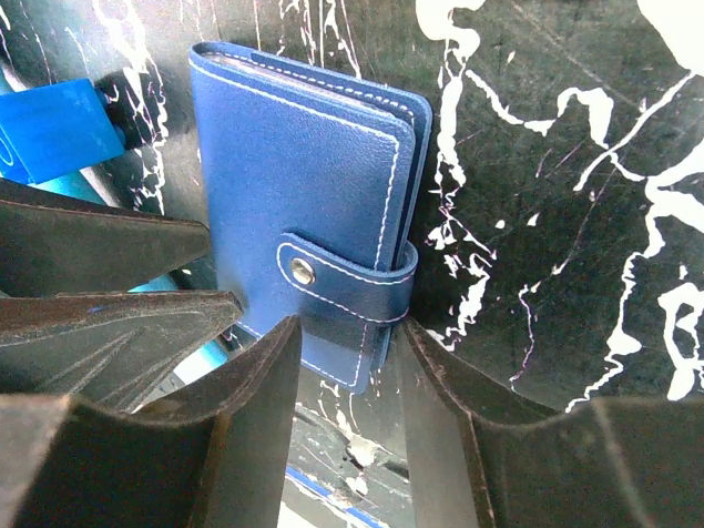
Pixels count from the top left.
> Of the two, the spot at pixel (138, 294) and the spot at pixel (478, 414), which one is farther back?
The spot at pixel (138, 294).
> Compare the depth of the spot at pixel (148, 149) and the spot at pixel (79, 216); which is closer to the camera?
The spot at pixel (79, 216).
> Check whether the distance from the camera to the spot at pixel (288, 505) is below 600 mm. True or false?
True.
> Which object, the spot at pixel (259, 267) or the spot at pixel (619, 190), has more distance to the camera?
The spot at pixel (259, 267).
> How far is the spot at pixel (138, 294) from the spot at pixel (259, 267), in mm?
40 mm.
